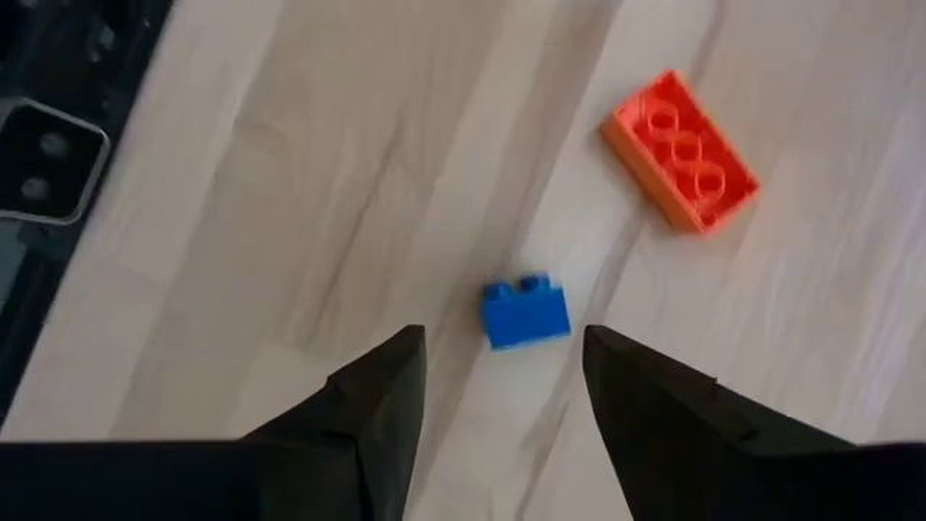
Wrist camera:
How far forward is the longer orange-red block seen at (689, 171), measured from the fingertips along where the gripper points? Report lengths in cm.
10.1 centimetres in the pointing direction.
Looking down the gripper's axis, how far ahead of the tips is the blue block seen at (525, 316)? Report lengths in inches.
Still 2.7 inches.
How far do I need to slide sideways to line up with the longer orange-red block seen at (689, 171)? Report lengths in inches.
Best guess: 3.2 inches to the right.
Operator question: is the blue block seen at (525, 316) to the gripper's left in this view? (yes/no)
no
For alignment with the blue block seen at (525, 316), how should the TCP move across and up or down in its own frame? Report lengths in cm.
Move 1.2 centimetres to the right and 2.7 centimetres down.
